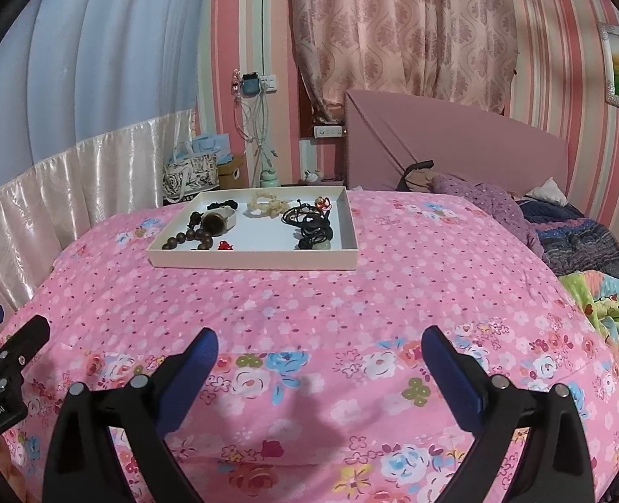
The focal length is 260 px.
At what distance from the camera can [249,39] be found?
36.72 inches

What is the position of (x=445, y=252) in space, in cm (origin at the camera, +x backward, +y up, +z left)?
(-36.6, -0.1, -21.5)

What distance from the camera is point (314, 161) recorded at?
1333 millimetres

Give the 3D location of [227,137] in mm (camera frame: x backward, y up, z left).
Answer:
(-1196, 593, 432)

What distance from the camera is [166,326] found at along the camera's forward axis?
0.885ft

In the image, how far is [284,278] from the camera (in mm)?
345

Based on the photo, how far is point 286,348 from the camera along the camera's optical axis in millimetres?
251

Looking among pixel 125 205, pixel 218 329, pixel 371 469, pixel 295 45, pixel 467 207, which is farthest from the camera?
pixel 295 45

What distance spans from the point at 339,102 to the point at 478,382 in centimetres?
138.0

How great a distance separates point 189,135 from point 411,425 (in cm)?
146.4

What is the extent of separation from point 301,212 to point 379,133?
911mm

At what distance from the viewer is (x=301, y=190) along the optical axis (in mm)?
535

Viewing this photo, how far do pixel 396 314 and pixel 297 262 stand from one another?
0.486 ft

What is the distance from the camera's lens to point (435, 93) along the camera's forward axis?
112.4cm

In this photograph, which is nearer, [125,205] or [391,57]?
[125,205]

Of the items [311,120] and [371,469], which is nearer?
[371,469]

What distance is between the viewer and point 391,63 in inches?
39.99

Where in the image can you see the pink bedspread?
[359, 297]
